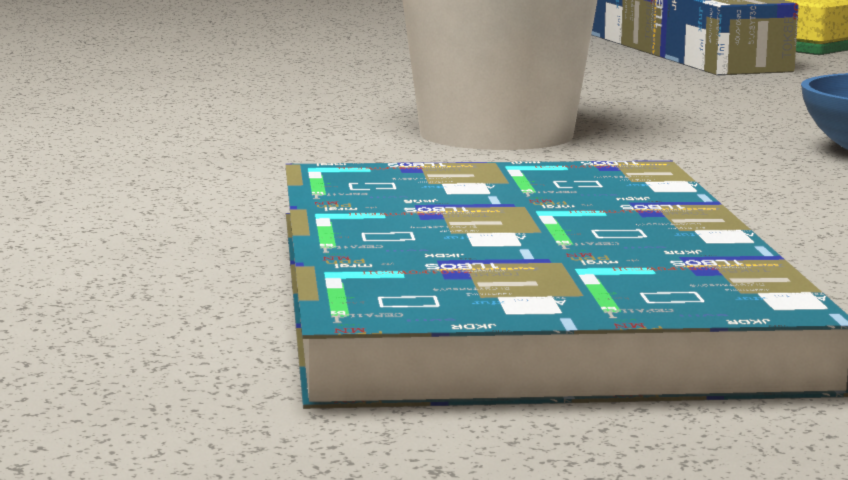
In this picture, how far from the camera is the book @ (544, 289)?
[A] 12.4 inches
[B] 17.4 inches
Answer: [B] 17.4 inches
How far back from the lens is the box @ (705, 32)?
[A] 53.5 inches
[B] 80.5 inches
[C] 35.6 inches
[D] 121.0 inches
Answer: [C] 35.6 inches
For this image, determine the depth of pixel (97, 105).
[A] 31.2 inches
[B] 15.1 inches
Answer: [A] 31.2 inches
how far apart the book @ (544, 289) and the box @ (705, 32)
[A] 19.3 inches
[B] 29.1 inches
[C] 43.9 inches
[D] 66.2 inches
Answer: [A] 19.3 inches
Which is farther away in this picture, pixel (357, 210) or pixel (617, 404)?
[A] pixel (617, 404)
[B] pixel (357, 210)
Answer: [B] pixel (357, 210)
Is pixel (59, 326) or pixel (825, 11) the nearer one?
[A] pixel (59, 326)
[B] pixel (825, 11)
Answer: [A] pixel (59, 326)
